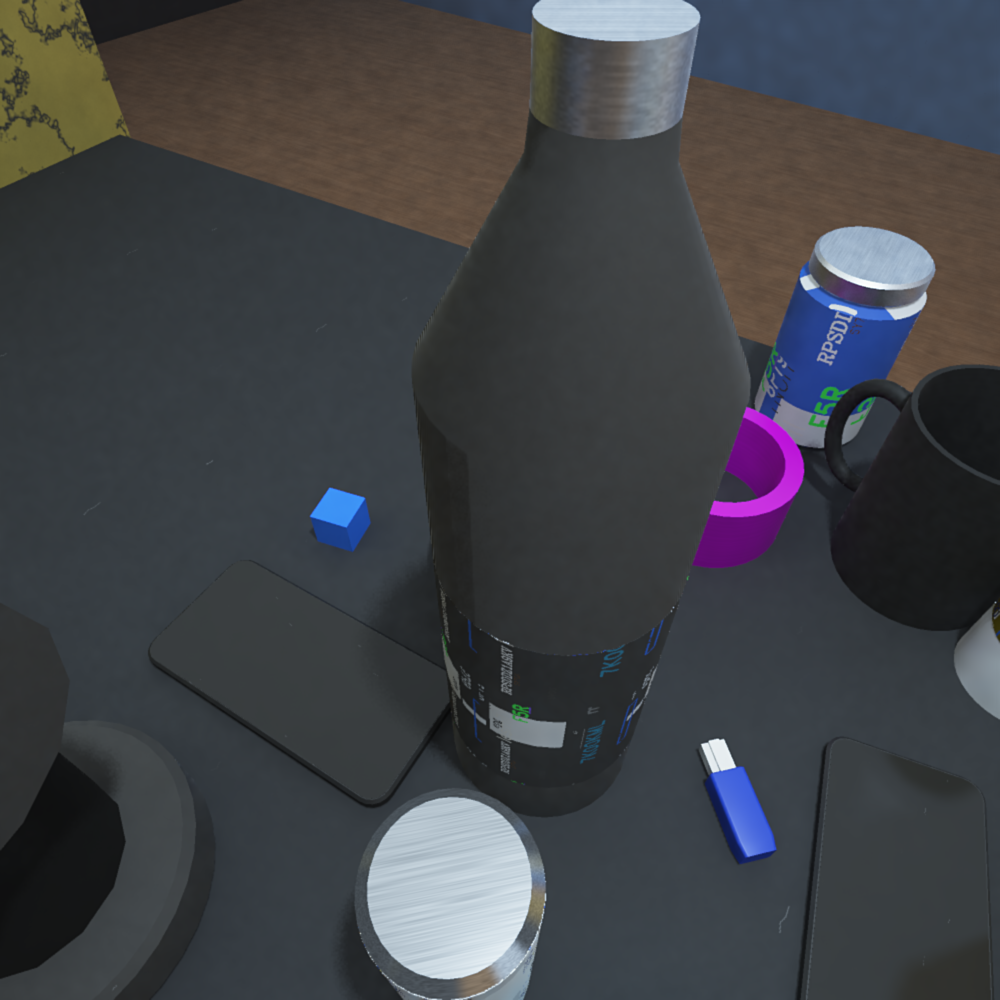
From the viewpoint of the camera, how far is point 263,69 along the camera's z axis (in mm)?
2915

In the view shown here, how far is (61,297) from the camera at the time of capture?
61.2 centimetres

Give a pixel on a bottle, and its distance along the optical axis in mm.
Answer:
(576,412), 155 mm

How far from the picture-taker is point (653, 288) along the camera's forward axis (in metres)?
0.15

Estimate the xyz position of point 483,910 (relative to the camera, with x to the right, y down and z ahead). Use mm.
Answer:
(-4, 110, 193)

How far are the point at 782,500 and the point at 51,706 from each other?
35.0 centimetres

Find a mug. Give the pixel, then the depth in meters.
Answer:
[924, 500], 0.351 meters

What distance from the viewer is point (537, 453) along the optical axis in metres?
0.16

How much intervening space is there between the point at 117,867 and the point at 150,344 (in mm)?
408

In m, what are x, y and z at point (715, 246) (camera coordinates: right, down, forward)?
(0.608, -0.715, 2.035)

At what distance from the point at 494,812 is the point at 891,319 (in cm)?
35.7

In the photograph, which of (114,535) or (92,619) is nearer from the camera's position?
(92,619)

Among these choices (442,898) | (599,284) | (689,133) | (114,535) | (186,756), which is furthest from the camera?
(689,133)

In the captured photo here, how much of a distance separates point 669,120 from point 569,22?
2.5 cm

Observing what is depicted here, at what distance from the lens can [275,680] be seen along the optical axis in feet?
1.23

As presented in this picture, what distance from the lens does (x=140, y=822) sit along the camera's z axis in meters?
0.30

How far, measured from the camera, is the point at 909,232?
2.09 metres

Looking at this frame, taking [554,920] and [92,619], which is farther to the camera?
[92,619]

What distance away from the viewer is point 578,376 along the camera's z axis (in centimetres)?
15.2
